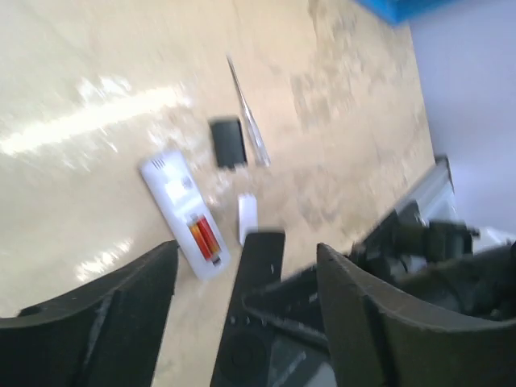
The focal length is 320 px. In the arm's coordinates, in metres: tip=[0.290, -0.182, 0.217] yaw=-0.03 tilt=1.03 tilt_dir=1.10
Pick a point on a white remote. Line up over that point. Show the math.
White remote: at (165, 172)
Going straight down, the gripper lands at: (135, 227)
Gap right in the image ≈ 0.020 m
Gap up in the image ≈ 0.053 m
Image right, in the arm's axes = (cos(yaw), sin(yaw)) = (cos(-0.03), sin(-0.03)) = (1.000, -0.030)
Image up, in the arm's axes = (-sin(yaw), cos(yaw)) = (0.030, 1.000)
Move = gap right * image right + gap up * image up = 0.020 * (1.000, -0.030) + 0.053 * (0.030, 1.000) = (0.022, 0.052) m
Goal = tip + move = (0.290, -0.182) + (0.022, 0.052) = (0.312, -0.130) m
Length of the move = sqrt(0.022^2 + 0.052^2) = 0.056 m
Lined up before moving (within 0.02 m)? 0.056 >= 0.02, so no
